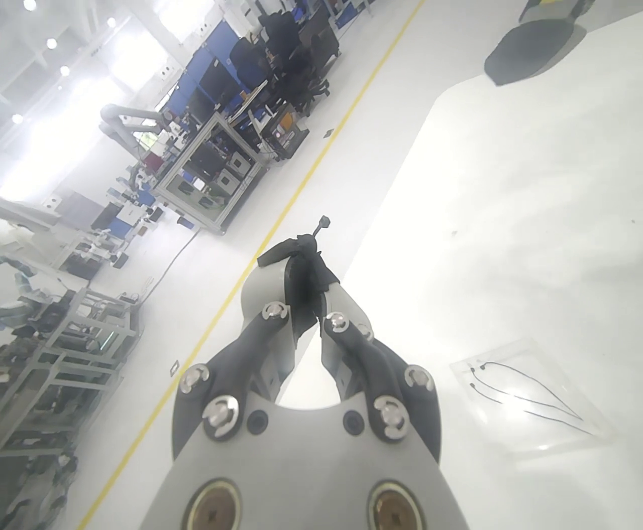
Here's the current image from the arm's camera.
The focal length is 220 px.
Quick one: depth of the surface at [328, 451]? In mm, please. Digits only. 56
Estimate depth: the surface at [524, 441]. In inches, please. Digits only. 9
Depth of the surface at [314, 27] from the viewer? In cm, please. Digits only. 339
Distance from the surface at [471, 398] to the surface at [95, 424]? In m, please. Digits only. 3.92
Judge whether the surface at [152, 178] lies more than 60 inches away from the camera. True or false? True
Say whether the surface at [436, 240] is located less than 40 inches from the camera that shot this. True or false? True
